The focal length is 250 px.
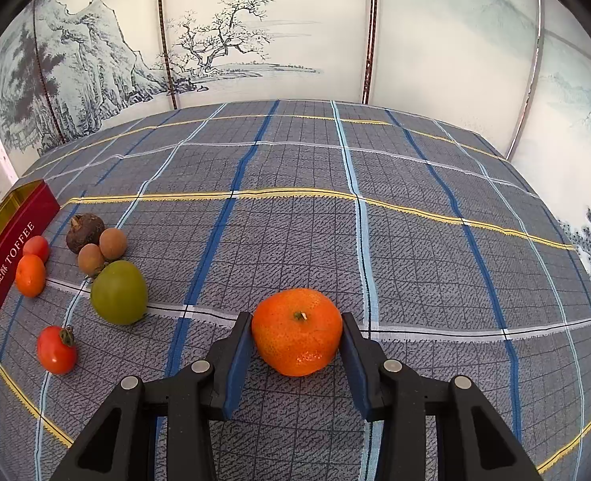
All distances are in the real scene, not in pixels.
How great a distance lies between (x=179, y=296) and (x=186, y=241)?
0.152 ft

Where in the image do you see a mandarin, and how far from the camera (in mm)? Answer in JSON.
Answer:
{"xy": [296, 331], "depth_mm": 90}

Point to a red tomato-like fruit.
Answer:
(57, 349)

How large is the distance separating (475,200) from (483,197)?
22 mm

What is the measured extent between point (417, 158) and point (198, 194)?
0.248 m

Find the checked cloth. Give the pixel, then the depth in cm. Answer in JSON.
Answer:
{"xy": [415, 233], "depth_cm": 17.2}

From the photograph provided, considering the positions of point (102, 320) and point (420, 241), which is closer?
point (102, 320)

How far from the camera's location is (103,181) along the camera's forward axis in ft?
0.786

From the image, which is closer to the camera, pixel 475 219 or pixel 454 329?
pixel 454 329

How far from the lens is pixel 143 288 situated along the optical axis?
0.118 m

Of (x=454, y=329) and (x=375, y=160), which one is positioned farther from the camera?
(x=375, y=160)

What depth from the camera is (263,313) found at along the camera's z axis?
0.326 feet

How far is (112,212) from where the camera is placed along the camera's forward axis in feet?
0.639

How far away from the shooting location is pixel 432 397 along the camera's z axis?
0.057 m

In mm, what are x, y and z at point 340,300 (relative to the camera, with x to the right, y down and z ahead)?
(26, 34, 134)

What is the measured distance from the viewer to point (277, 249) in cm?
16.0

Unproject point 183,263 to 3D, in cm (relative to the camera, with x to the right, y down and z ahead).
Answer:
(-7.5, 1.5, 15.2)

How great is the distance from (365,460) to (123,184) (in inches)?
12.75

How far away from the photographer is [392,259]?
155 mm

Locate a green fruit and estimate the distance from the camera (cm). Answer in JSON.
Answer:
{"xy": [118, 292], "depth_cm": 10.5}

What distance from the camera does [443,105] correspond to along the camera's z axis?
46.1cm
